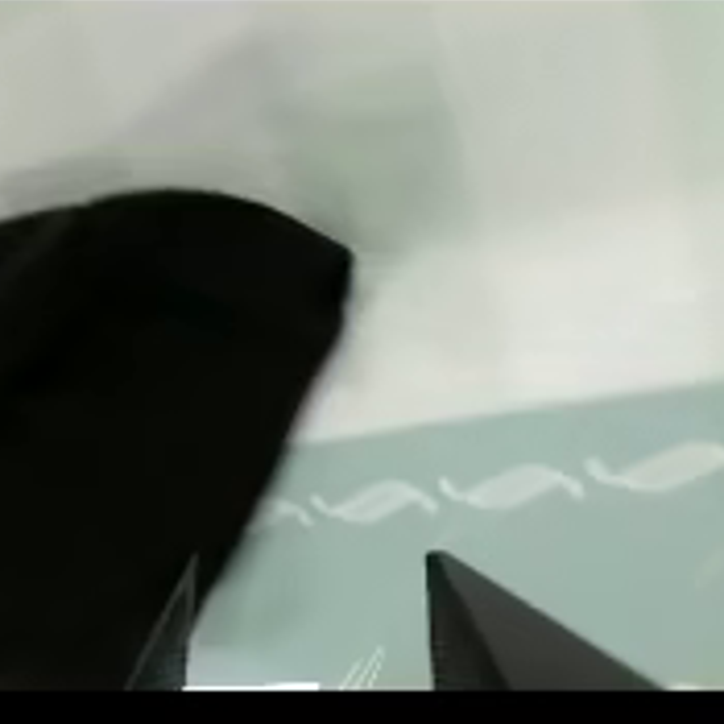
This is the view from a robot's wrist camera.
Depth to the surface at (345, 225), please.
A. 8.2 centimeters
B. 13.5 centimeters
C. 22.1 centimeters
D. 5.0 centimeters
C. 22.1 centimeters

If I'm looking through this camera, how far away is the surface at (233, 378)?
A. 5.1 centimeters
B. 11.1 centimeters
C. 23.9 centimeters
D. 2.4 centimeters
C. 23.9 centimeters

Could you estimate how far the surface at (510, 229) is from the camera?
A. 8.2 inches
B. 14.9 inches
A. 8.2 inches

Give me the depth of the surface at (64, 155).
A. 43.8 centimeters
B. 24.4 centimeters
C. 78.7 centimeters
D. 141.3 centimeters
B. 24.4 centimeters

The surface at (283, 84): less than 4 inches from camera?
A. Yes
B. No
B. No

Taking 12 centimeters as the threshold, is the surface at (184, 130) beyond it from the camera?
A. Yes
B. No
A. Yes

